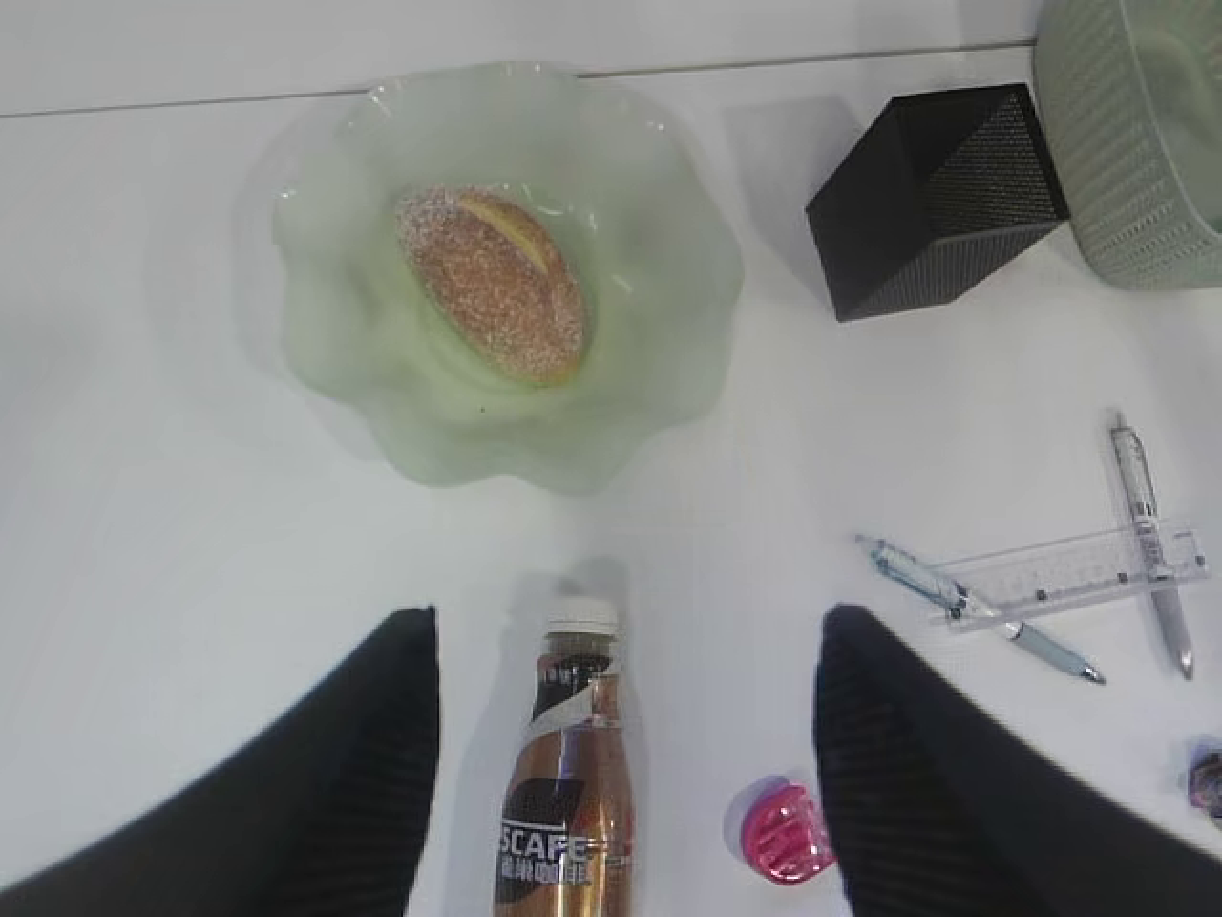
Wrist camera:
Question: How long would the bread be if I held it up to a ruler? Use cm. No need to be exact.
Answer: 11

